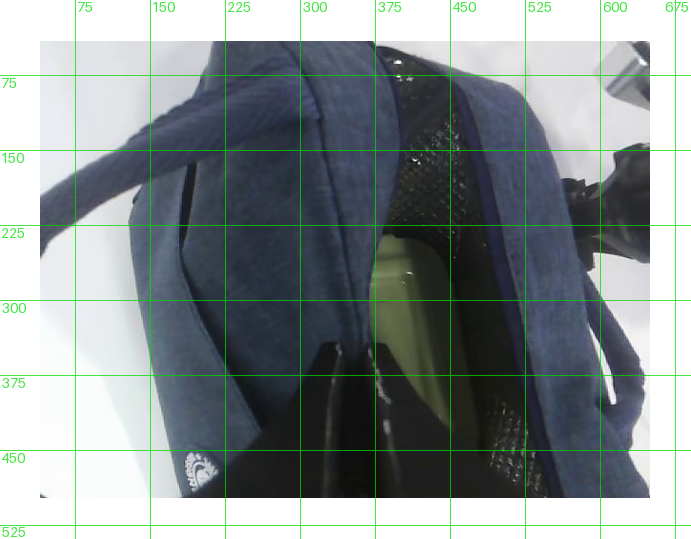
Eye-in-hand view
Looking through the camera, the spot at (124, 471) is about 205 millimeters away.
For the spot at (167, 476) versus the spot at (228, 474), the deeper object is the spot at (167, 476).
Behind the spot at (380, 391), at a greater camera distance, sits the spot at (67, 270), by 114 millimeters.
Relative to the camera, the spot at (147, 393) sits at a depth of 215 millimeters.
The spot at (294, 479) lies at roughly 69 millimeters from the camera.
